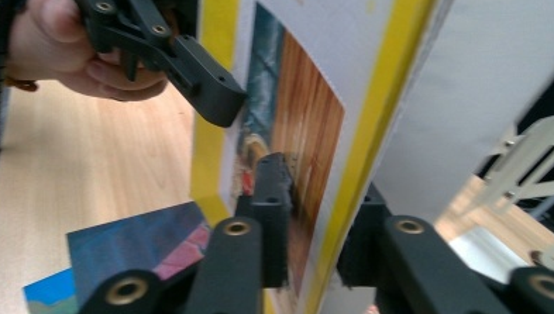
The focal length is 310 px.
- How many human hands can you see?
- There is one human hand in view.
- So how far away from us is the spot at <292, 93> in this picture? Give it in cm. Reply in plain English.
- Somewhere near 11.1 centimetres.
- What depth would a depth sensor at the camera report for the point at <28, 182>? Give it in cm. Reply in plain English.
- The camera is 25.9 centimetres from the point at <28, 182>.
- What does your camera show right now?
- Black gripper fingers are around a flat white item with yellow borders and a picture on it, above a light wood surface with colourful flat items lying on it and a person's hand at the upper left.
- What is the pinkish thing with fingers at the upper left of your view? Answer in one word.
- Hand
